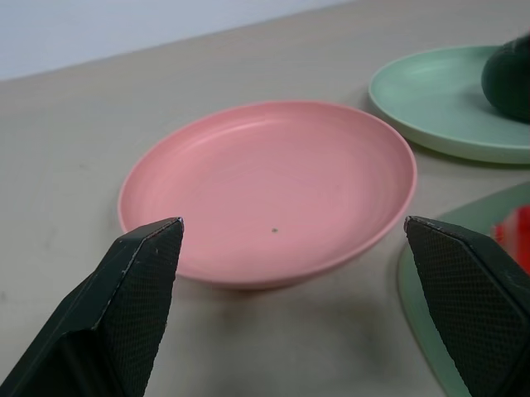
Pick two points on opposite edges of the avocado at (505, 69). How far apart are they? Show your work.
Actual size ≈ 5.4 cm
Endpoints: (505, 44), (505, 116)
Size in pixels = 116 − 44 = 72 px
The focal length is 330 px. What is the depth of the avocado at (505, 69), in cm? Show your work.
Distance = focal length × actual size ÷ size in pixels = 330 × 5.4 ÷ 72 = 24.8 cm
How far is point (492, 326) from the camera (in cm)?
6.4
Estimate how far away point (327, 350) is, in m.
0.145
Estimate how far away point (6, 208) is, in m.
0.267
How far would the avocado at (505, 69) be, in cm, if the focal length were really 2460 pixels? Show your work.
Distance = focal length × actual size ÷ size in pixels = 2460 × 5.4 ÷ 72 = 184.5 cm
